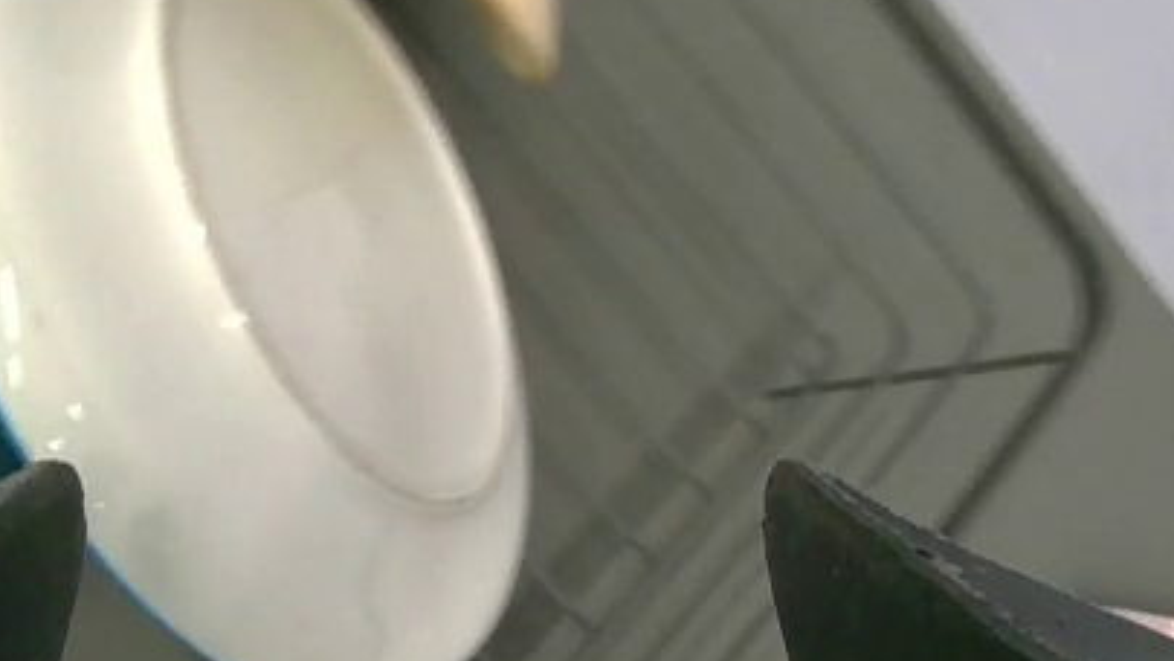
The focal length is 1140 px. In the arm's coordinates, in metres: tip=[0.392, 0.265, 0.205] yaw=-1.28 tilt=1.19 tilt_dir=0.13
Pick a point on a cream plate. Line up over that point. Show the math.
Cream plate: at (100, 79)
Going straight down, the gripper lands at: (304, 535)
Gap right in the picture: about -0.043 m
Gap up in the picture: about 0.069 m
Picture right, in the arm's axes = (cos(yaw), sin(yaw)) = (cos(-1.28), sin(-1.28)) = (0.287, -0.958)
Picture up, in the arm's axes = (-sin(yaw), cos(yaw)) = (0.958, 0.287)
Move = gap right * picture right + gap up * picture up = -0.043 * (0.287, -0.958) + 0.069 * (0.958, 0.287) = (0.054, 0.061) m
Goal = tip + move = (0.392, 0.265) + (0.054, 0.061) = (0.446, 0.326) m
Length of the move = sqrt(0.054^2 + 0.061^2) = 0.081 m
Lined up to begin with (within 0.02 m)? 0.081 >= 0.02, so no
